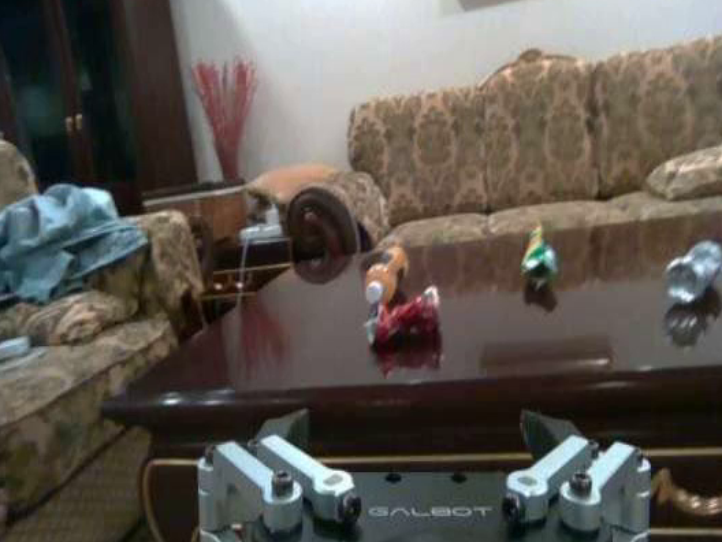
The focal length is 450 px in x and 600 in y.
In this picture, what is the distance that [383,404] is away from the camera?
0.60 m

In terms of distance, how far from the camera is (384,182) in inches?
91.05

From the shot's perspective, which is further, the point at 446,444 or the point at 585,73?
the point at 585,73

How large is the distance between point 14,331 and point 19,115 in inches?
78.79

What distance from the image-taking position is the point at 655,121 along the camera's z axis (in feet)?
6.33

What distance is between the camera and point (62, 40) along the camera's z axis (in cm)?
261.3

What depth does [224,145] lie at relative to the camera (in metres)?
2.70

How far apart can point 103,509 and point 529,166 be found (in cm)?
194.5

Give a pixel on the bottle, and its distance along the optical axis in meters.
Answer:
[383,273], 0.866 meters

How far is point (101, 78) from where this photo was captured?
260.2 cm

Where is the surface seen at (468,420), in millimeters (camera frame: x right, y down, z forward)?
(146, 151, 590)

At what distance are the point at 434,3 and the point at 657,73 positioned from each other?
1.16 metres

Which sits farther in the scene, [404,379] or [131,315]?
[131,315]

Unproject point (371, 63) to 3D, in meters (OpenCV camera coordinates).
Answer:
(0.063, -0.902, 2.582)

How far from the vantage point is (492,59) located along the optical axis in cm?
240.4

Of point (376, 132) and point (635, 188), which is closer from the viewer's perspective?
point (635, 188)

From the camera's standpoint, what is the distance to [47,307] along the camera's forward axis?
130.6 centimetres

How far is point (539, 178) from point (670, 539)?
1715mm
